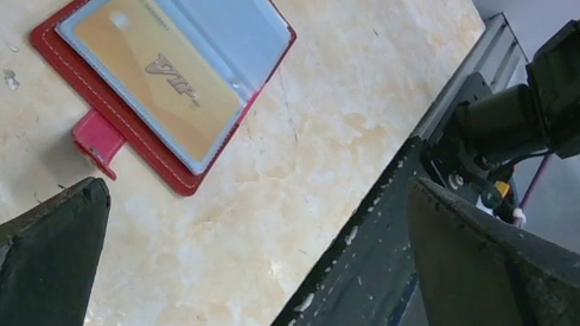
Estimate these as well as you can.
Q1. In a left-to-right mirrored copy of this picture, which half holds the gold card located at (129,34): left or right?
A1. right

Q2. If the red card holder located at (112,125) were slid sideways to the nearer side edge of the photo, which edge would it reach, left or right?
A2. left

